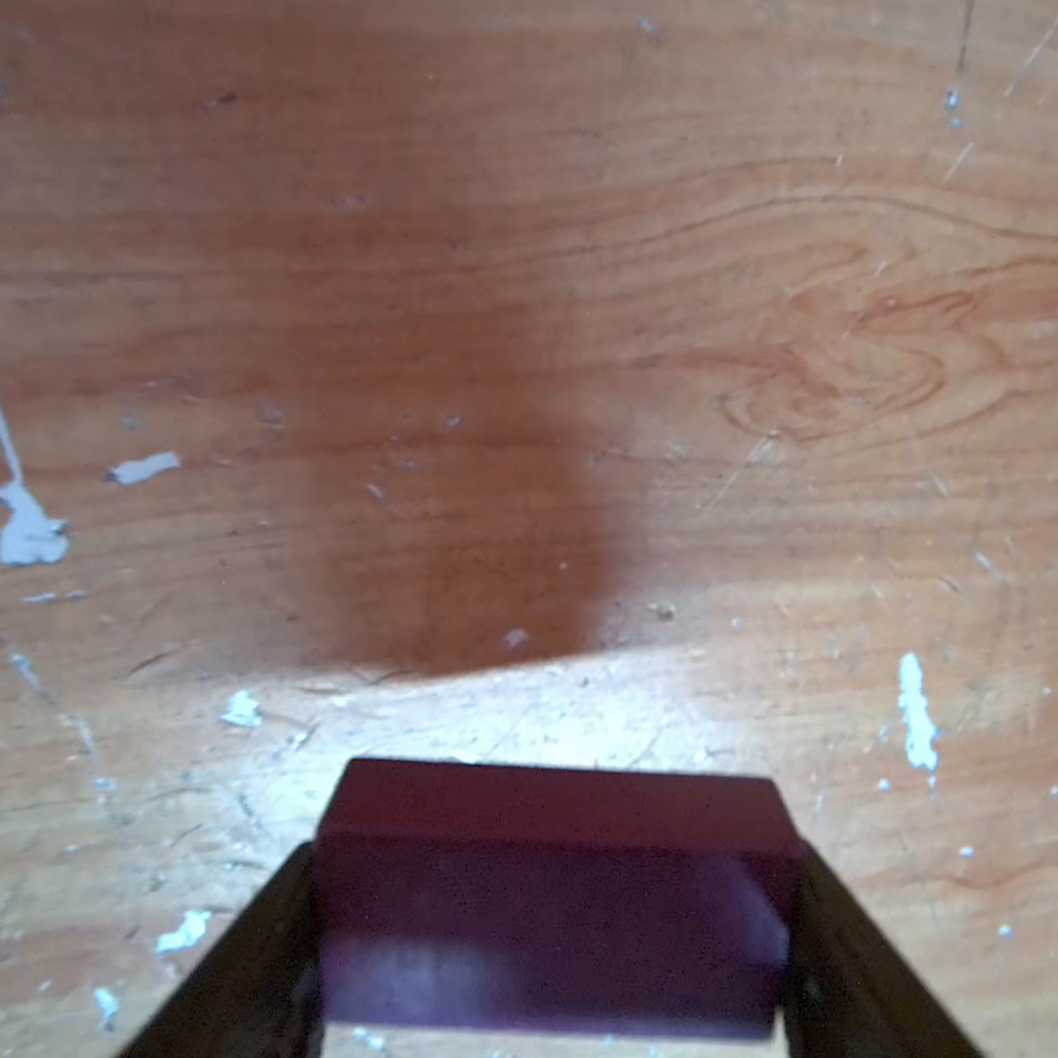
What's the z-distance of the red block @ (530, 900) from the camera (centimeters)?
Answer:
8.1
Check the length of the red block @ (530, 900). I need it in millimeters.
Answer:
57
